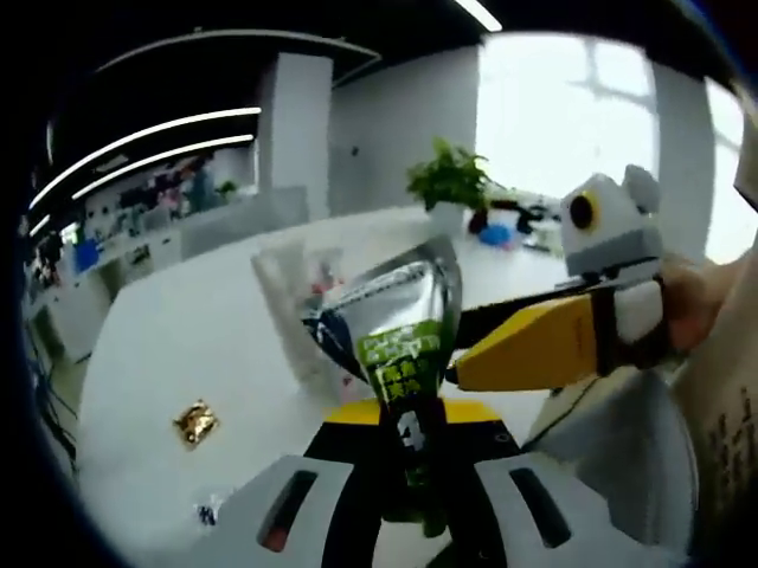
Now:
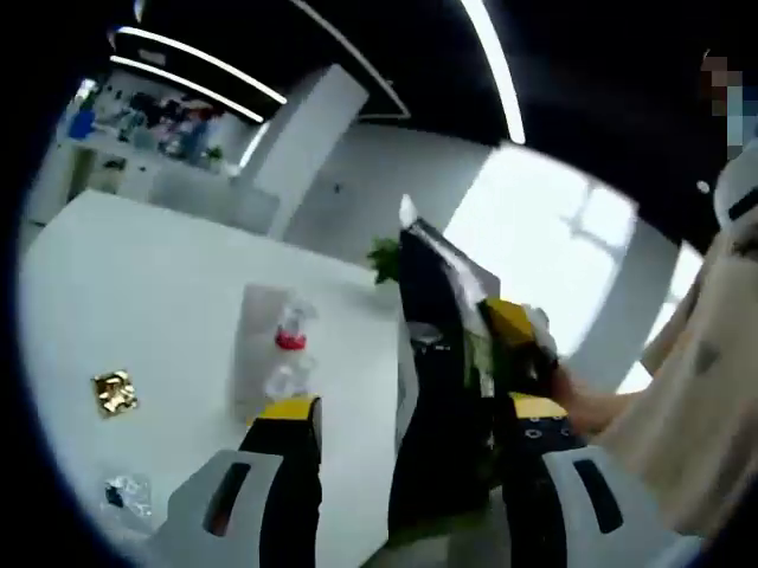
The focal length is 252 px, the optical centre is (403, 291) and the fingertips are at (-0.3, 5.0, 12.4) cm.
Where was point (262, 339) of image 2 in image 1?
[293, 303]
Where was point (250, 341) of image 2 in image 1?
[284, 311]
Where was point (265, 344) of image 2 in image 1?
[302, 306]
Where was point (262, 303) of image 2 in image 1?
[276, 269]
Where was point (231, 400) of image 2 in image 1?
[300, 379]
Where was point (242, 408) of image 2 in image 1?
[313, 382]
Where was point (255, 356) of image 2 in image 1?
[297, 323]
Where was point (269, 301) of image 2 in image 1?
[281, 260]
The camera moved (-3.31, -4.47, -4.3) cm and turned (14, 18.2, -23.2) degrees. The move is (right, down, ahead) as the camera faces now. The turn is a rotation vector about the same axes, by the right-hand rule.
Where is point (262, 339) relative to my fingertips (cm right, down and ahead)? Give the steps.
Same point in image 1: (293, 303)
Lens distortion: too large to triangulate
Depth by eye: about 22.9 cm
Right of the camera: about -14.7 cm
Down from the camera: about 5.0 cm
Offset = (right, down, depth) - fingertips = (-14.7, 5.0, 22.9) - (-0.3, 5.0, 12.4) = (-14.4, 0.0, 10.5) cm
Would the fingertips close on that exact spot? no
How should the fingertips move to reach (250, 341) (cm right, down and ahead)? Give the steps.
Same point in image 1: (284, 311)
Lens distortion: too large to triangulate
Depth by eye: about 21.6 cm
Right of the camera: about -15.4 cm
Down from the camera: about 5.0 cm
Offset = (right, down, depth) - fingertips = (-15.4, 5.0, 21.6) - (-0.3, 5.0, 12.4) = (-15.1, 0.0, 9.2) cm
Would the fingertips close on that exact spot? no
